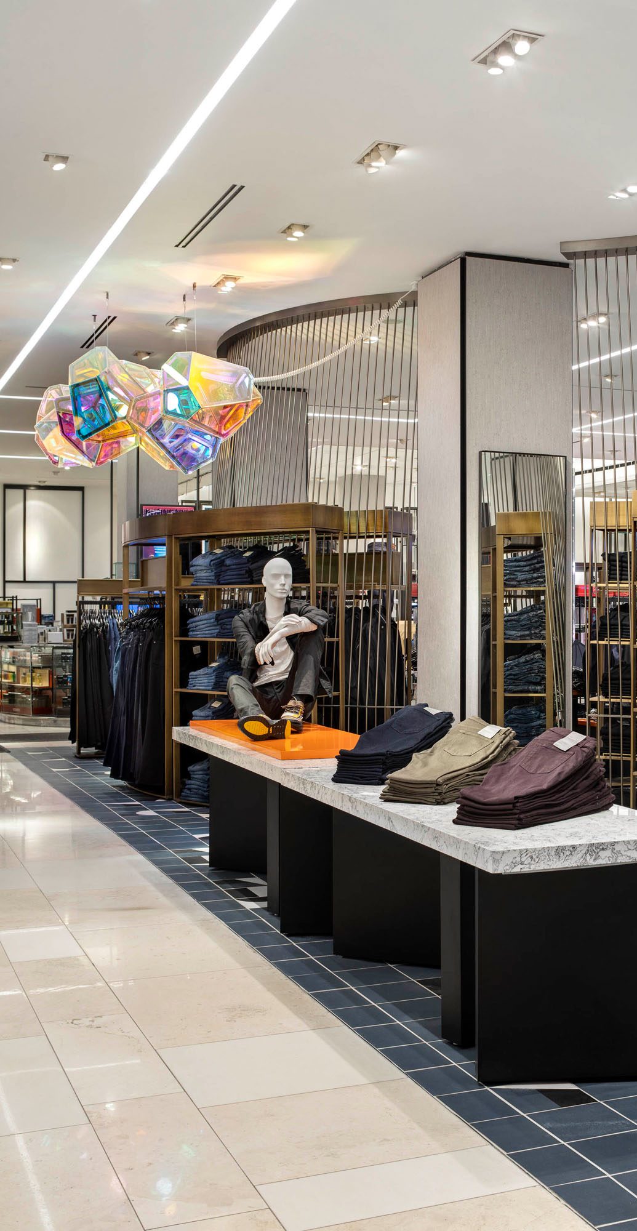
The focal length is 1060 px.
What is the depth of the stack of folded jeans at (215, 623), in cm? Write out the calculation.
Endpoints: (187, 624), (232, 623)
True span ≈ 32.7 cm
Span in the image = sqrt((232 - 187)^2 + (624 - 623)^2) = 45 px
Depth = focal length * true span / span in the image = 1060 * 32.7 / 45 = 770.3 cm
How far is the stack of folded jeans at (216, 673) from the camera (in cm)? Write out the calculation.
Endpoints: (189, 672), (237, 672)
True span ≈ 34.2 cm
Span in the image = 237 - 189 = 48 px
Depth = focal length * true span / span in the image = 1060 * 34.2 / 48 = 755.2 cm
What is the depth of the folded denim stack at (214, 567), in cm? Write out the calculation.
Endpoints: (189, 565), (247, 565)
True span ≈ 41.6 cm
Span in the image = 247 - 189 = 58 px
Depth = focal length * true span / span in the image = 1060 * 41.6 / 58 = 760.3 cm
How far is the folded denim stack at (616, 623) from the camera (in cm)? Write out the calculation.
Endpoints: (615, 605), (615, 638)
True span ≈ 28.0 cm
Span in the image = 638 - 605 = 33 px
Depth = focal length * true span / span in the image = 1060 * 28.0 / 33 = 899.4 cm
